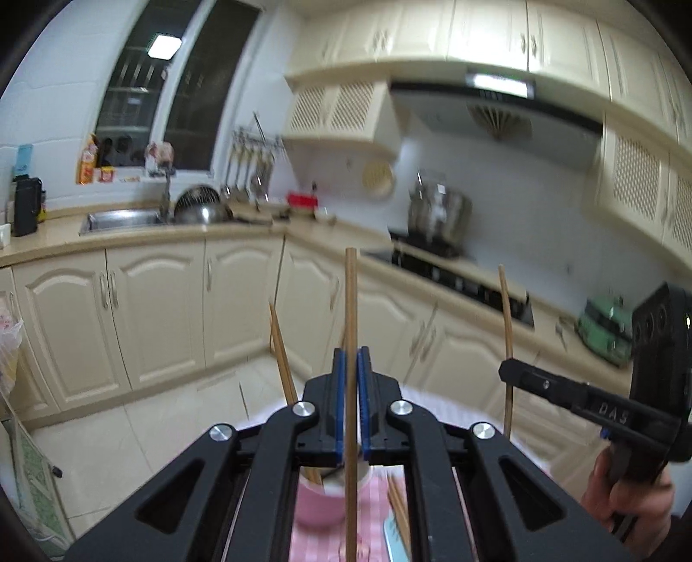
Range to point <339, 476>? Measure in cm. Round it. 23 centimeters
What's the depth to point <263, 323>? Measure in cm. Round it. 141 centimeters
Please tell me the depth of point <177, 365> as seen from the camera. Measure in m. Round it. 1.04 meters
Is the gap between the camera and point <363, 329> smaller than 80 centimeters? no
